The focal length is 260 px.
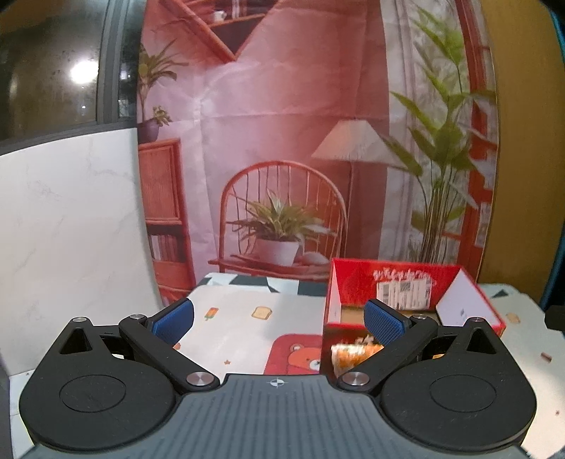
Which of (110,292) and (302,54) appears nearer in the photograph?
(302,54)

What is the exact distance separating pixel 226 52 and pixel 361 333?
0.810m

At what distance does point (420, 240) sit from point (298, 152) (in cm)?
45.4

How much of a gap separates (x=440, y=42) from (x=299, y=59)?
0.441 metres

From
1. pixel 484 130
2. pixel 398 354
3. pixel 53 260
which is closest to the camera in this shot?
pixel 398 354

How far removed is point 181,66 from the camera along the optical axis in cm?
68.6

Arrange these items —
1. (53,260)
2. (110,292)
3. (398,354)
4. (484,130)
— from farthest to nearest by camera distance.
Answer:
(110,292)
(53,260)
(484,130)
(398,354)

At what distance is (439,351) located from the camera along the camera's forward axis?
0.081 metres

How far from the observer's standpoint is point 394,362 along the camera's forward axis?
65mm

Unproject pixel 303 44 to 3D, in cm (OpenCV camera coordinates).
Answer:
(7.4, -54.9, 60.2)

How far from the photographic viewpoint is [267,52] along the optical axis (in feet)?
2.067

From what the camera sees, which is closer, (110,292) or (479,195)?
(479,195)

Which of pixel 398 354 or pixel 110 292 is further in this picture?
pixel 110 292

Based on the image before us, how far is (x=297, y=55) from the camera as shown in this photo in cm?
61.9

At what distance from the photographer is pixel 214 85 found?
27.36 inches

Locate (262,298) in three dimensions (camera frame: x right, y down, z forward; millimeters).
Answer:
(-38, 150, 625)

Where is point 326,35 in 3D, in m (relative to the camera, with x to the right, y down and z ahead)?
(0.139, -0.572, 0.580)

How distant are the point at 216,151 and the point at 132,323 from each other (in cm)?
75.5

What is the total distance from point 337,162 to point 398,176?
18.4 cm

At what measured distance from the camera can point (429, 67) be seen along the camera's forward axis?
1.784 feet

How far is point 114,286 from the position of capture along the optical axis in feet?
3.291

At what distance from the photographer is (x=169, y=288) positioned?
98.9cm

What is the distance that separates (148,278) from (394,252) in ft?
3.406
